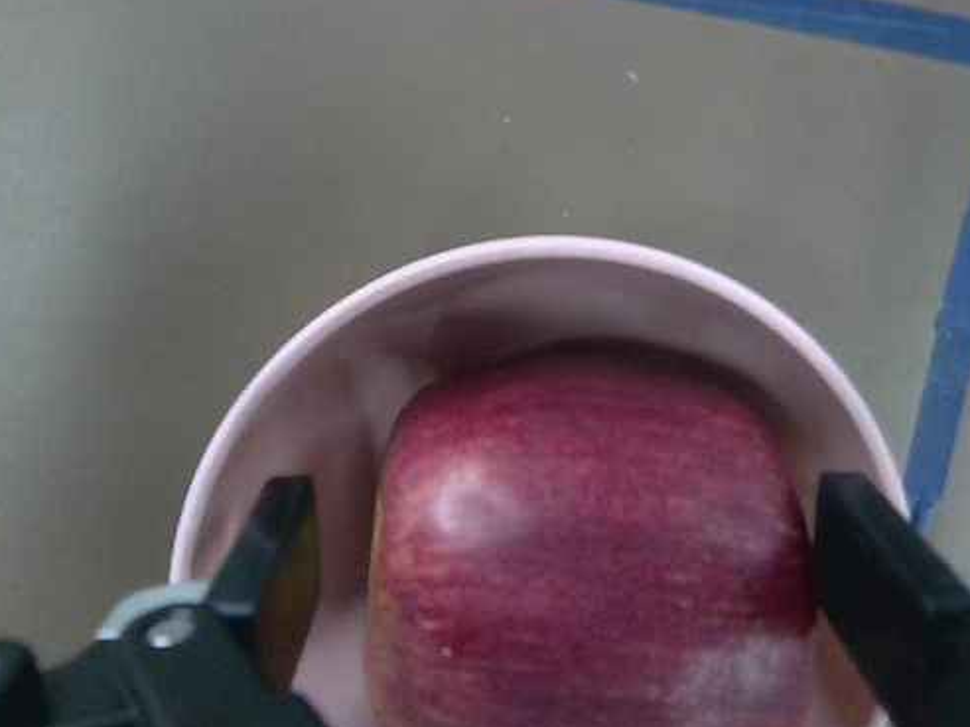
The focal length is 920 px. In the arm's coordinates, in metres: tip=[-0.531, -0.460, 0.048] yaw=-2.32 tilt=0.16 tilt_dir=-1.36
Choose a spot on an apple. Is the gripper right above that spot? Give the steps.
Apple: at (592, 590)
Spot straight below the gripper: (563, 515)
Error right in the image ≈ 0.001 m
Error up in the image ≈ -0.004 m
Image right, in the arm's axes = (cos(yaw), sin(yaw)) = (cos(-2.32), sin(-2.32)) = (-0.681, -0.732)
Image up, in the arm's axes = (-sin(yaw), cos(yaw)) = (0.732, -0.681)
Move = error right · image right + error up · image up = 0.001 · (-0.681, -0.732) + (-0.004) · (0.732, -0.681) = (-0.004, 0.002) m
Target = tip + move = (-0.531, -0.460) + (-0.004, 0.002) = (-0.535, -0.458) m
Distance to move = √((-0.004)² + 0.002²) = 0.004 m
Lined up (within 0.02 m)? 0.004 < 0.02, so yes
